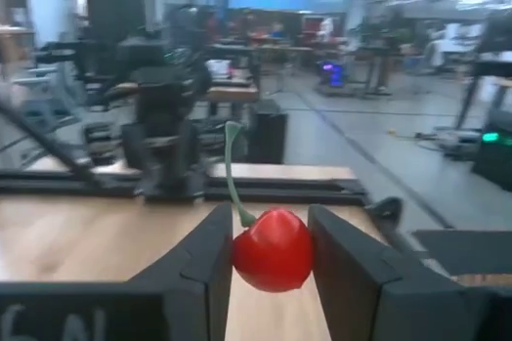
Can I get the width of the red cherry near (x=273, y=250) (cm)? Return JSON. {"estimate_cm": 2.5}
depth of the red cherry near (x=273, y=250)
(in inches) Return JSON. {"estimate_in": 3.7}
